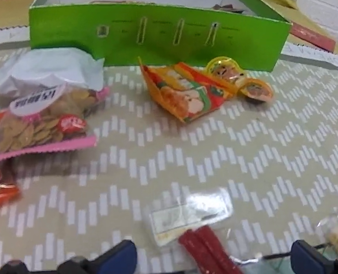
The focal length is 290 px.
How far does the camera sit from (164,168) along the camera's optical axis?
20.7 centimetres

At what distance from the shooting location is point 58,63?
231mm

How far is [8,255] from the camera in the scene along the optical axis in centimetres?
14.3

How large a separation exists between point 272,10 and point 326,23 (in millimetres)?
616

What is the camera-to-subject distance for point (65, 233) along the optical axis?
0.160 meters

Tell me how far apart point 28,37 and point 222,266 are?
1.146ft

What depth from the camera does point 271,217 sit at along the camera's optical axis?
187 mm

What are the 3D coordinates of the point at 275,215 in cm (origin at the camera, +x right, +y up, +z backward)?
(7.4, -5.4, -18.8)

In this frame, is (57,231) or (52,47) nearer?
(57,231)

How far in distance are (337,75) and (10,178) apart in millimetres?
440

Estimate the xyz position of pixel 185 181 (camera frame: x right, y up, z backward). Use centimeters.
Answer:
(1.1, -3.1, -20.0)

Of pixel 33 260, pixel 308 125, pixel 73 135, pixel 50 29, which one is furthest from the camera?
pixel 308 125

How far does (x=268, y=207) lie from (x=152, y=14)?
0.668ft

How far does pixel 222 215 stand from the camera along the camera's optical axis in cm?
18.4

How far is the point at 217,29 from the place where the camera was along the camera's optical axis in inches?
11.41

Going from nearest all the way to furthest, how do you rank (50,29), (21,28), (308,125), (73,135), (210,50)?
(73,135)
(50,29)
(308,125)
(210,50)
(21,28)

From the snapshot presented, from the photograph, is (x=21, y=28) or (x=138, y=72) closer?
(x=138, y=72)

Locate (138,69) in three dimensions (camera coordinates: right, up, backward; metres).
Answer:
(-0.034, 0.070, -0.300)

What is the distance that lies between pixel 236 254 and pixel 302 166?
0.109 m

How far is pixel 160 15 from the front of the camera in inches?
10.57

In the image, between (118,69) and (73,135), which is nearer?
(73,135)

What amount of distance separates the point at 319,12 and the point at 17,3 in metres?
0.805
